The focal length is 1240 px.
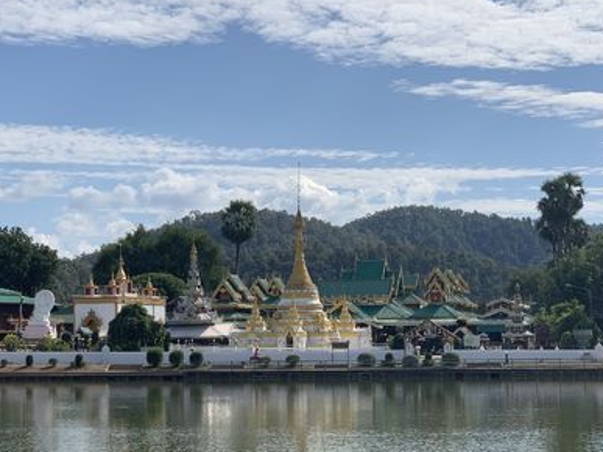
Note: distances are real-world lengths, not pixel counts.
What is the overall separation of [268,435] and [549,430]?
1057 cm

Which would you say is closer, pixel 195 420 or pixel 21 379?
pixel 195 420

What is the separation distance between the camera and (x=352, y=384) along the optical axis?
72.9 m

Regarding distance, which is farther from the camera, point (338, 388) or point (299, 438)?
point (338, 388)

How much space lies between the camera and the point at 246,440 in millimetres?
42872

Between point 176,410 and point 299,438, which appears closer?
point 299,438

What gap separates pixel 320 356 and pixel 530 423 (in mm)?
30825

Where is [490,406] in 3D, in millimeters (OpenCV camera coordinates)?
(8769, 8388, 57905)

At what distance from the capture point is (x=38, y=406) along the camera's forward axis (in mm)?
57496

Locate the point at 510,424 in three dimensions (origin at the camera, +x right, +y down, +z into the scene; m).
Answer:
(8.17, 7.79, 48.72)

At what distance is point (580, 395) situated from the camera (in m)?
64.4

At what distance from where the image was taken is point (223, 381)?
7403 centimetres

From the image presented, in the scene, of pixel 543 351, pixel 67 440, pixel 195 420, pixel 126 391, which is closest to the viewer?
pixel 67 440

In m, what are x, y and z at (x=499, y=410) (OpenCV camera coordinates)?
(8.79, 8.22, 55.31)

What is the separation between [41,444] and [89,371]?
33416 mm

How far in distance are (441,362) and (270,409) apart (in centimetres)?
2344

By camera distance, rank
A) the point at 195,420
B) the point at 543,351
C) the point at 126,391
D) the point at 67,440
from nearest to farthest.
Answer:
the point at 67,440 → the point at 195,420 → the point at 126,391 → the point at 543,351

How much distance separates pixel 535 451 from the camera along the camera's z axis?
40.3 m

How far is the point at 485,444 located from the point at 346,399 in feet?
67.1

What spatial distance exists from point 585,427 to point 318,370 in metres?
29.3

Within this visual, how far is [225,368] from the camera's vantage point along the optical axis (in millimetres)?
75679

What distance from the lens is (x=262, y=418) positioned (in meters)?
51.3

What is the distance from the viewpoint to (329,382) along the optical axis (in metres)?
73.6
